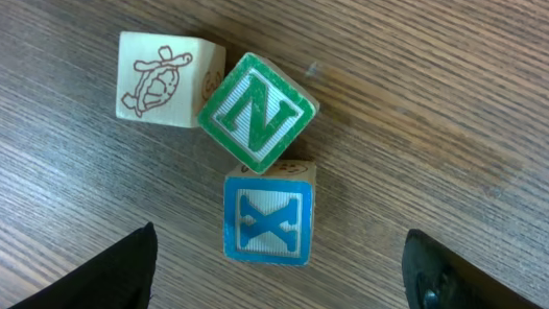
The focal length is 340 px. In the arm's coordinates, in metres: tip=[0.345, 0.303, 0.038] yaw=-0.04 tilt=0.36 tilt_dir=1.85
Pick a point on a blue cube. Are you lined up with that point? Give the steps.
Blue cube: pixel (269, 199)
Spot straight below the gripper: (285, 221)
Gap right in the image ≈ -0.005 m
Gap up in the image ≈ 0.007 m
Image right, in the arm's axes = (cos(yaw), sin(yaw)) = (cos(-0.04), sin(-0.04)) = (0.999, -0.040)
Image up, in the arm's axes = (-sin(yaw), cos(yaw)) = (0.040, 0.999)
Move = gap right · image right + gap up · image up = -0.005 · (0.999, -0.040) + 0.007 · (0.040, 0.999) = (-0.005, 0.007) m
New position = tip + move = (0.345, 0.303) + (-0.005, 0.007) = (0.340, 0.310) m
Distance to move = √((-0.005)² + 0.007²) = 0.009 m
Lined up (within 0.02 m)? 0.009 < 0.02, so yes
